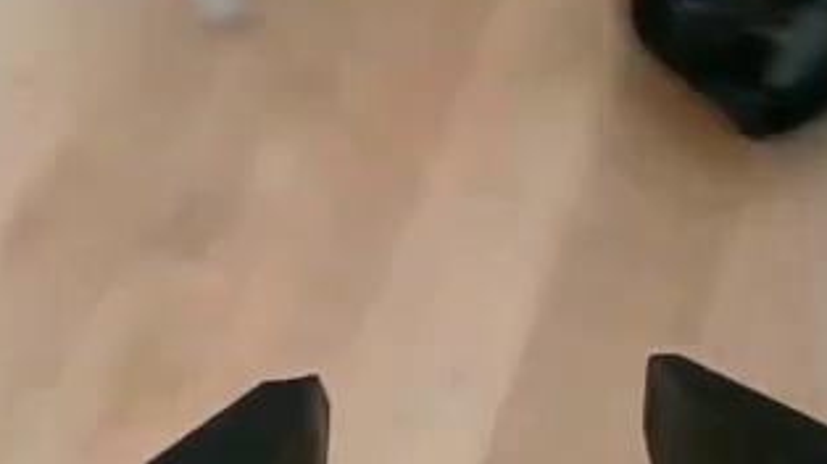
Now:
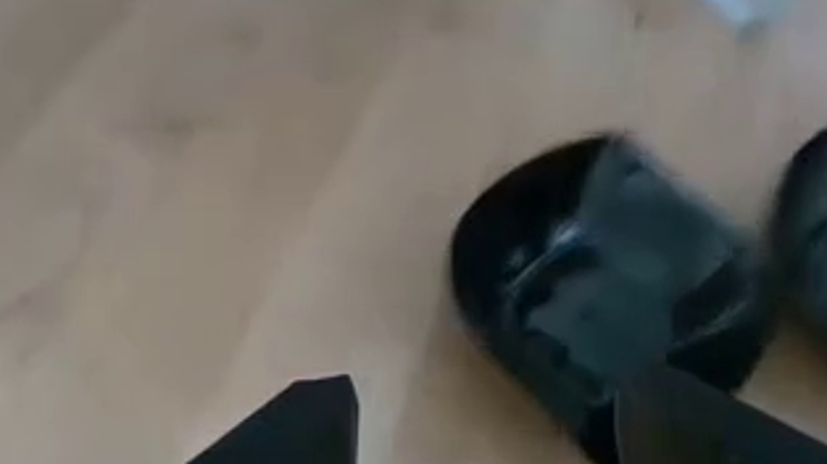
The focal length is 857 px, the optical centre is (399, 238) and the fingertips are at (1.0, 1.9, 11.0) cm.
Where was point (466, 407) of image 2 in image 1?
[645, 120]
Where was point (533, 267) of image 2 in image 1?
out of view
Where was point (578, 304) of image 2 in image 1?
[744, 18]
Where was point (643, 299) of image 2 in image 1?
[810, 4]
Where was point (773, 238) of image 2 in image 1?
out of view
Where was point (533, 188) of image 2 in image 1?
out of view
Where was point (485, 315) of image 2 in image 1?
[659, 37]
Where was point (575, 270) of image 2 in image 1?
out of view
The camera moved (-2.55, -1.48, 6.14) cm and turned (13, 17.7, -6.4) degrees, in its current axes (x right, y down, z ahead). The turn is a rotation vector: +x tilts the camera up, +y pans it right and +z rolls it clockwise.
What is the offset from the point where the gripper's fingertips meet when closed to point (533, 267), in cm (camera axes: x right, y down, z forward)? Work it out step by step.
Match in image 1: out of view, so can't triangulate
Estimated depth ≈ 22.5 cm
Right of the camera = (x − centre x) × depth ÷ focal length = (533 − 399) × 22.5 ÷ 857 = 3.5 cm
Down from the camera = (y − centre y) × depth ÷ focal length = (267 − 238) × 22.5 ÷ 857 = 0.8 cm
Offset = (right, down, depth) − fingertips = (3.5, 0.8, 22.5) − (1.0, 1.9, 11.0) = (2.5, -1.1, 11.5) cm
Between the fingers? no
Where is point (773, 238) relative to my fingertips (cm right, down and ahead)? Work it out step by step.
Match in image 1: out of view, so can't triangulate
Estimated depth ≈ 26.1 cm
Right of the camera = (x − centre x) × depth ÷ focal length = (773 − 399) × 26.1 ÷ 857 = 11.4 cm
Down from the camera = (y − centre y) × depth ÷ focal length = (238 − 238) × 26.1 ÷ 857 = 0.0 cm
Offset = (right, down, depth) − fingertips = (11.4, 0.0, 26.1) − (1.0, 1.9, 11.0) = (10.4, -1.9, 15.1) cm
Between the fingers? no
